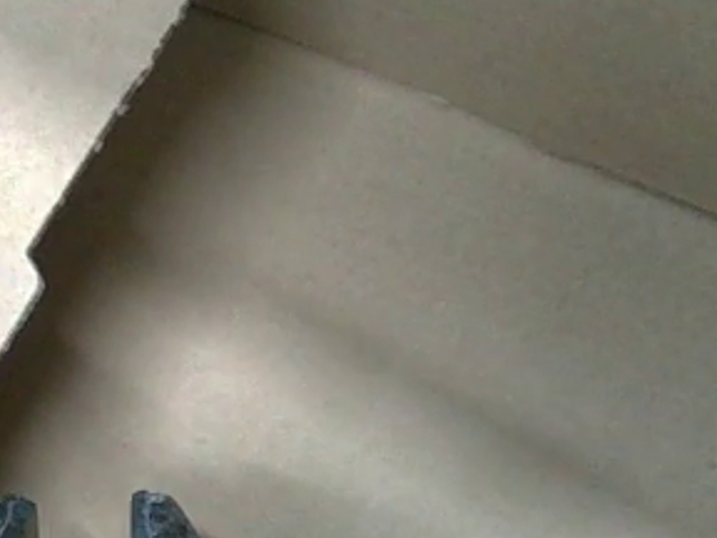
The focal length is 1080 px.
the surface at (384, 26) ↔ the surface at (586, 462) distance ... 7 cm
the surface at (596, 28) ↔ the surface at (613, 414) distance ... 5 cm
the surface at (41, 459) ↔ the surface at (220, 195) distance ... 6 cm
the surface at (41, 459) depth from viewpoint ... 18 cm
